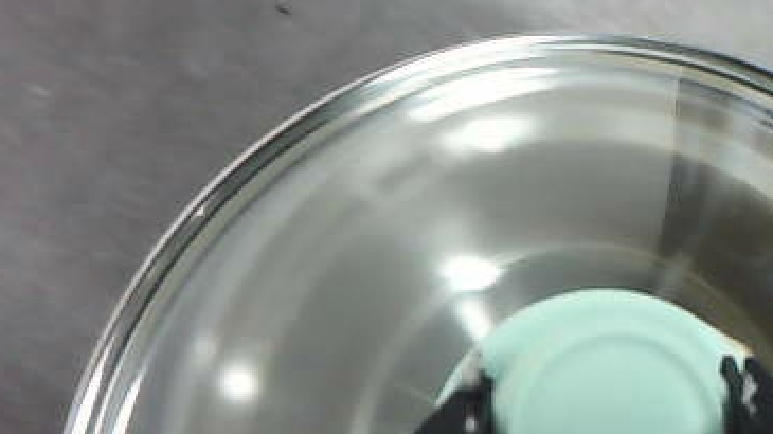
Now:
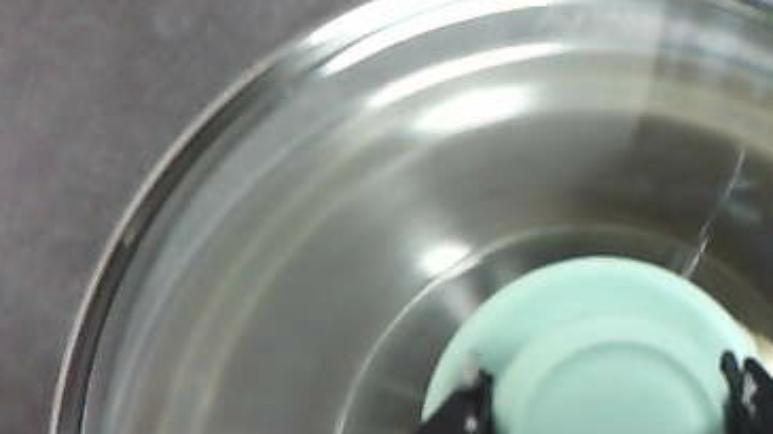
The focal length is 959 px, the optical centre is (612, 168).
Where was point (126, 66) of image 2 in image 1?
[160, 103]
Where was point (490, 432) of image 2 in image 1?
on the gripper
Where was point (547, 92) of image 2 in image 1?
[542, 127]
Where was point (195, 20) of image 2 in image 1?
[224, 60]
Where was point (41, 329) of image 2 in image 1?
[81, 343]
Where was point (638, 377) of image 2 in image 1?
moved
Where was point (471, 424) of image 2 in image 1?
on the gripper
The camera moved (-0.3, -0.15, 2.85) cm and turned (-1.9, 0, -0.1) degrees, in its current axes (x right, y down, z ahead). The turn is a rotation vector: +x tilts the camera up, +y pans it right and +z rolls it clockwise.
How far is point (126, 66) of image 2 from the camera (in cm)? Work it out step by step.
Same point in image 1: (160, 103)
Lens distortion: small
With the camera's turn undone = (160, 103) rotated by (1.9, 0, 0.1) degrees = (159, 70)
Parallax in x = 159 - 126 = 33 px
Pixels from centre = 159 - 612 = -453 px
Depth = (focal length * move right - pixels from centre * move ahead) / parallax = (959 * (-0.3) - (-453) * 2.85) / 33 = (-287.7 - (-1291.05)) / 33 = 1003.35 / 33 = 30.4 cm
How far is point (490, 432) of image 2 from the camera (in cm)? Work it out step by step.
Same point in image 1: it moves with the camera, so can't triangulate
Depth by eye ~ 11.0 cm
